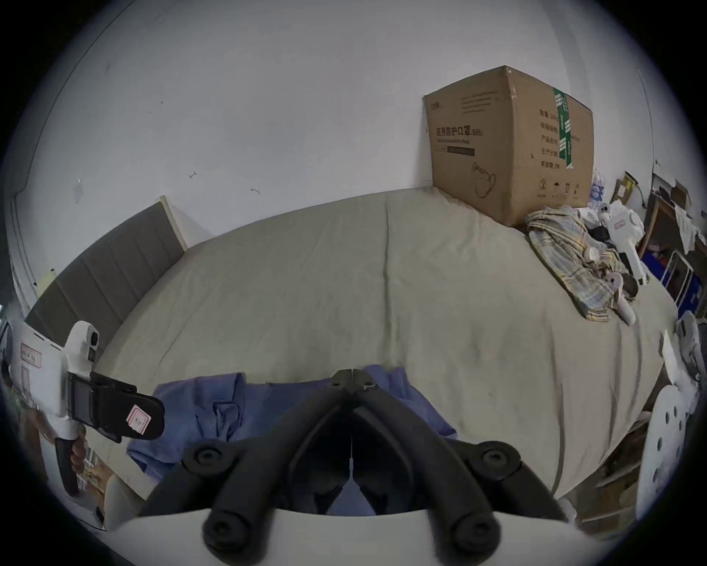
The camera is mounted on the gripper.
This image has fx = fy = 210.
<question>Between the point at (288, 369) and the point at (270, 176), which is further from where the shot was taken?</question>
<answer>the point at (270, 176)</answer>
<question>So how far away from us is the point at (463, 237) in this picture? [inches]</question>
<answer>about 19.1 inches</answer>
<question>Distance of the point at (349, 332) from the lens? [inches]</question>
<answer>about 12.3 inches</answer>
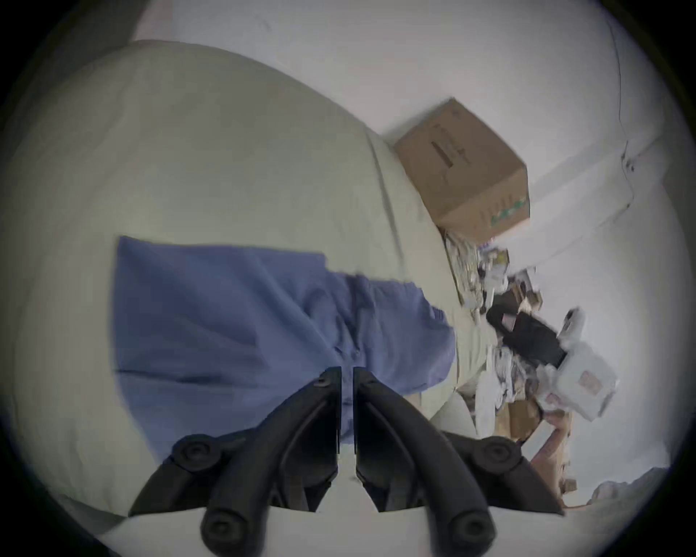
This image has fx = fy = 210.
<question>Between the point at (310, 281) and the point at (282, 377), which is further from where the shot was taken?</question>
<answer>the point at (310, 281)</answer>
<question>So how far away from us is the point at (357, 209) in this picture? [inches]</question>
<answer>about 15.0 inches</answer>
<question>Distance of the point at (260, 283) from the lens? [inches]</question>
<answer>about 6.9 inches</answer>
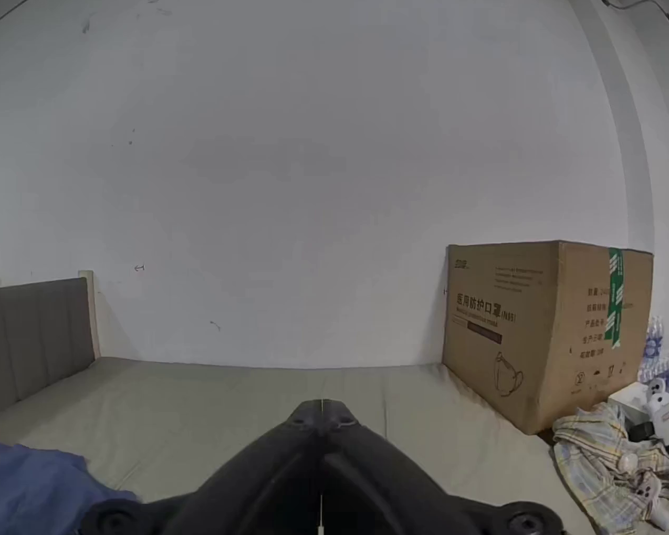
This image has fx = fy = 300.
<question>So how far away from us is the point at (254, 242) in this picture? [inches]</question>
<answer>about 42.5 inches</answer>
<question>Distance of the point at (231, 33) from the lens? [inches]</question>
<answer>about 40.6 inches</answer>
